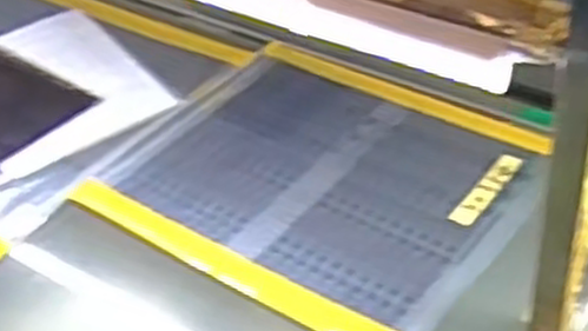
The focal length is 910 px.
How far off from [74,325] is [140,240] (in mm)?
116

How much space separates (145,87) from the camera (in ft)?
3.654

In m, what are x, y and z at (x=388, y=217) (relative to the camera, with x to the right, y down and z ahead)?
(0.095, 0.052, 0.911)

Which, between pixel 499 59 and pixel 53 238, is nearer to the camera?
pixel 499 59

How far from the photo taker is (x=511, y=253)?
0.866 metres

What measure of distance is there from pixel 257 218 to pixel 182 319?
138 mm

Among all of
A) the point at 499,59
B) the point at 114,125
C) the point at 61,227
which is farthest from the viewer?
the point at 114,125

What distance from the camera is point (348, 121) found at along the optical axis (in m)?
1.023

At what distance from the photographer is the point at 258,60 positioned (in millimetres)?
1140

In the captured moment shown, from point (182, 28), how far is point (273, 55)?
0.155 metres

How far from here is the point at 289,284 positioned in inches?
34.08

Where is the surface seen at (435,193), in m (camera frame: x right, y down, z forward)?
(0.145, 0.029, 0.929)

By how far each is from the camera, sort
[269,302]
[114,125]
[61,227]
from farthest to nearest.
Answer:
[114,125]
[61,227]
[269,302]

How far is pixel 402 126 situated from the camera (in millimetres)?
1007

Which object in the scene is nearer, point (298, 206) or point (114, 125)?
point (298, 206)

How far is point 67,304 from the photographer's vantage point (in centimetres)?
87.5

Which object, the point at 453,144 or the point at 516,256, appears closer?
the point at 516,256

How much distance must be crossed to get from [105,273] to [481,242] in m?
0.372

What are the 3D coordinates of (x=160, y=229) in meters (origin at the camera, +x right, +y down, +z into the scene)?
(-0.136, 0.065, 0.932)

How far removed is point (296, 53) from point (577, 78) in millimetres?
584

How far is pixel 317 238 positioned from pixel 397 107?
21.6 cm

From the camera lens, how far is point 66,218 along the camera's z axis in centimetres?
95.6

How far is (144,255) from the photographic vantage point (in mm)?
916
